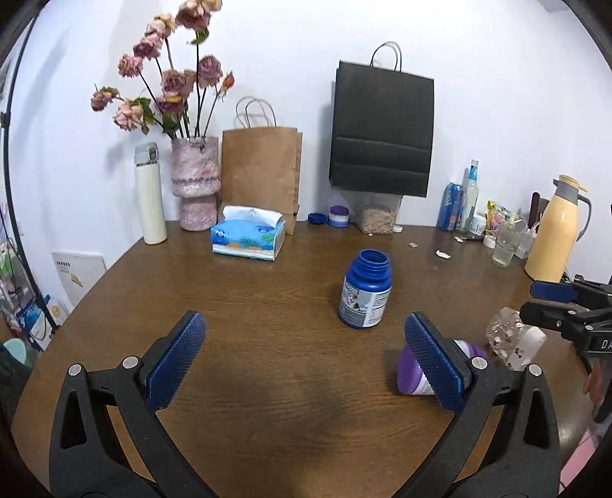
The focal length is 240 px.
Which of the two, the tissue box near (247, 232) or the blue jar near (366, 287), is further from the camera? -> The tissue box is further away.
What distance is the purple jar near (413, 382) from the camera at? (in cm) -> 17.9 centimeters, roughly.
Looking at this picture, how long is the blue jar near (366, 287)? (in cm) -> Around 10.9 centimeters, longest side.
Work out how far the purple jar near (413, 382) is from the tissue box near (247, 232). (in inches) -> 14.9 inches or so.
